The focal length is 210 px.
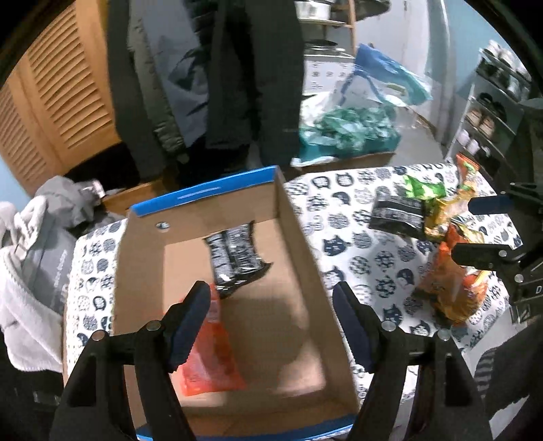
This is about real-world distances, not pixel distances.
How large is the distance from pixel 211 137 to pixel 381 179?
0.459 meters

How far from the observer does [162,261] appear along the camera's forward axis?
0.323m

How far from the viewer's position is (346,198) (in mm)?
367

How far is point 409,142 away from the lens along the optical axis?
1.108 m

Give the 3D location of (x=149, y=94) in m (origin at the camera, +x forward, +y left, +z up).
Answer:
(0.365, 0.294, 0.326)

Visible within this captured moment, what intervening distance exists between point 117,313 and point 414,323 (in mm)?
394

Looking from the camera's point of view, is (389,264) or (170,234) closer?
(389,264)

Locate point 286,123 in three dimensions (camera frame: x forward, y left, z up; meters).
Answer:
(0.423, -0.036, 0.236)

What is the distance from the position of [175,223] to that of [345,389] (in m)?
0.323

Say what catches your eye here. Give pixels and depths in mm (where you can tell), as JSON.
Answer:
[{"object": "blue-edged cardboard box", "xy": [288, 217]}, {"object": "orange-red foil packet", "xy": [210, 360], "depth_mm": 204}, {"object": "black packet", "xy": [238, 261], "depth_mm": 287}]

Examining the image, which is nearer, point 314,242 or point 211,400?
point 211,400

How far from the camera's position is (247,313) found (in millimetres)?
271

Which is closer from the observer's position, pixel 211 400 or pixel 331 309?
pixel 331 309

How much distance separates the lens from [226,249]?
0.297m

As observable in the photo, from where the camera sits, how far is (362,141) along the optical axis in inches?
16.81

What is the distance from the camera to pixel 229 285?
0.912ft

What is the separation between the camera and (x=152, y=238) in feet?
0.996

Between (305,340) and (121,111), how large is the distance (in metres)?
0.652
